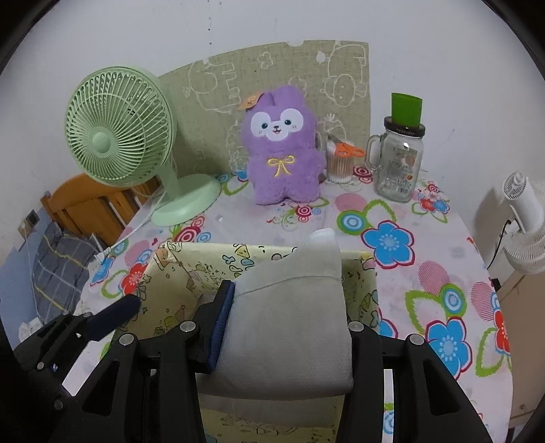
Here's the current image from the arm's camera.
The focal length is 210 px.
- How far away does the point at column 146, row 79 sit from the point where this was shot?
- about 18 cm
- How far away does the point at column 284, row 194 sit from the point where this was shot?
- about 35 cm
- How far away does the point at column 356, row 264 sit from the point where this was shot?
- about 15 cm
- How far away does the point at column 280, row 117 sit from the point where this was shot?
- about 31 cm
- How far away does the point at column 113, row 328 sit from the point where this was shot?
- about 11 cm
- How far away does the point at column 144, row 116 sit from the point where this was shot?
- about 21 cm
